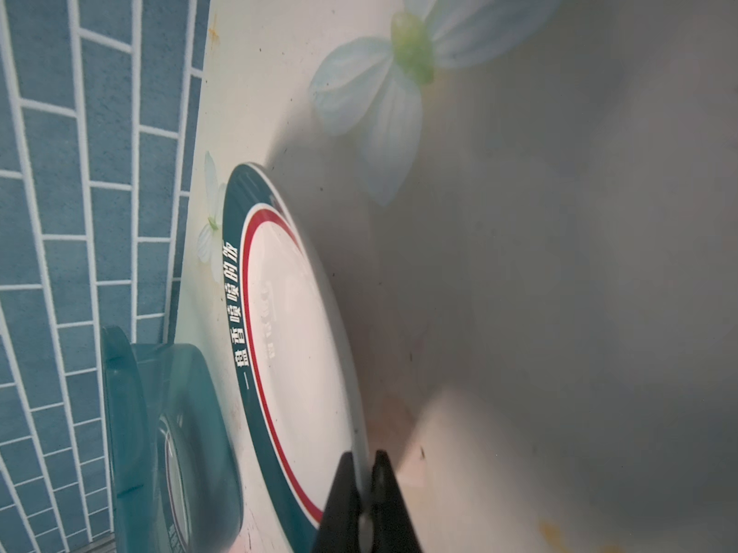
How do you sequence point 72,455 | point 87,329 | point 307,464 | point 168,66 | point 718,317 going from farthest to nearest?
1. point 72,455
2. point 87,329
3. point 168,66
4. point 307,464
5. point 718,317

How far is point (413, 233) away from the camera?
0.120m

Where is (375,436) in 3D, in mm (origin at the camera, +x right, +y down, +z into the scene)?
(3, 66, 136)

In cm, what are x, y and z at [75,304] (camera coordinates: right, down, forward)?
(-38.1, 3.4, 38.6)

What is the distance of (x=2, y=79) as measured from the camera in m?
0.240

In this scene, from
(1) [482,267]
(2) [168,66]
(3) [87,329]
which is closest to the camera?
(1) [482,267]

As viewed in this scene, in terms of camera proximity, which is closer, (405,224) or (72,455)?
(405,224)

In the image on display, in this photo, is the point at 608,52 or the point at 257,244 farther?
the point at 257,244

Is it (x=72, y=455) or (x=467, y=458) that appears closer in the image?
(x=467, y=458)

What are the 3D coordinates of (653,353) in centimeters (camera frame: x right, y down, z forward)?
(6.4, 1.6, 7.2)

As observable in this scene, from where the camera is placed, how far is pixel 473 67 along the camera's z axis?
102 mm

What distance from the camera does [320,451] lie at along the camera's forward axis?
0.150 m

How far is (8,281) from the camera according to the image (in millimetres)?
327

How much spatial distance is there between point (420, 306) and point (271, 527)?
0.220 metres

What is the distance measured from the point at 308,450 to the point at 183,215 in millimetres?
348

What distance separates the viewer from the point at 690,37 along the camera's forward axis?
68mm

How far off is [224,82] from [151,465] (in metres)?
0.289

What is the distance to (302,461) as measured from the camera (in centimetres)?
16.5

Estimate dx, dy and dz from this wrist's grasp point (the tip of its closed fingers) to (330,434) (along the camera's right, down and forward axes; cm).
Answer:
(-1.4, 1.5, 4.9)

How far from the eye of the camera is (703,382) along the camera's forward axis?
6.6cm

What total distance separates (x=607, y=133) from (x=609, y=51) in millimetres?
18

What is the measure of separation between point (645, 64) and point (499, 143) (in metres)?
0.033

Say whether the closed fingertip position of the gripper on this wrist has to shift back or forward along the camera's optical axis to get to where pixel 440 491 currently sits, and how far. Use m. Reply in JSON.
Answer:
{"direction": "forward", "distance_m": 0.019}

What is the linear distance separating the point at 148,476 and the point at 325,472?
0.538 feet

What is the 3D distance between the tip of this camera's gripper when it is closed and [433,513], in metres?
0.046

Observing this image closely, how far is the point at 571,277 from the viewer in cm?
8.3

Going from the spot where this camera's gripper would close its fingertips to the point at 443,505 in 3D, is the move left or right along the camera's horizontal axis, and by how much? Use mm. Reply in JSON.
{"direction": "right", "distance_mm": 30}
